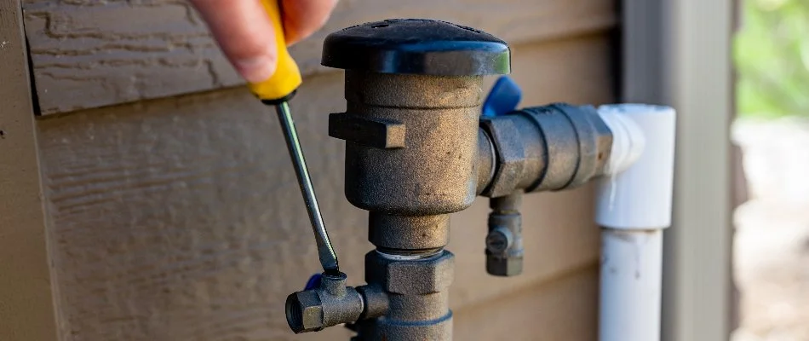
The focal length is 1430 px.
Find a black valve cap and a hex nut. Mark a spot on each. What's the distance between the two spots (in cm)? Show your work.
Black valve cap: at (417, 49), depth ≈ 54.6 cm
Hex nut: at (411, 273), depth ≈ 58.7 cm
Difference across the image ≈ 8.8 cm
Depth difference = 58.7 − 54.6 = 4.1 cm
Distance = √(difference across the image² + depth difference²) = √(8.8² + 4.1²) = 9.7 cm
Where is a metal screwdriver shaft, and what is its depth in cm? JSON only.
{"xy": [307, 190], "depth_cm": 56.6}
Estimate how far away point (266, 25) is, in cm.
49.7
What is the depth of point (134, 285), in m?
0.65
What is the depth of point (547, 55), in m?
0.88
